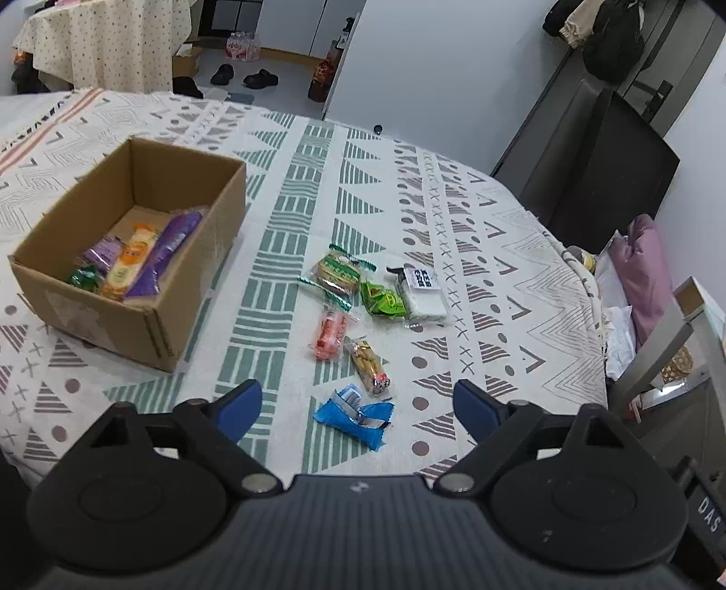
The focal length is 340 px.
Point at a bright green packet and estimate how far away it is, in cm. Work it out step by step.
Location: (383, 300)
Endpoints: (361, 294), (405, 308)
Size in pixels = sqrt((405 - 361)^2 + (308 - 294)^2) = 46 px
Actual size: about 4.9 cm
Depth = focal length * actual size / size in pixels = 340 * 4.9 / 46 = 36.2 cm
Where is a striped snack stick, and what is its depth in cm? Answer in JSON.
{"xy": [369, 366], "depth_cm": 30.3}
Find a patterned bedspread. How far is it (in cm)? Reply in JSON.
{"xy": [291, 191], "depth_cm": 45.4}
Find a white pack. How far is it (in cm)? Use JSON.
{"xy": [421, 295], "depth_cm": 37.2}
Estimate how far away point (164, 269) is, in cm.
24.1
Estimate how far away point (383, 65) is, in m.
1.219
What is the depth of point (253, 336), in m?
0.302
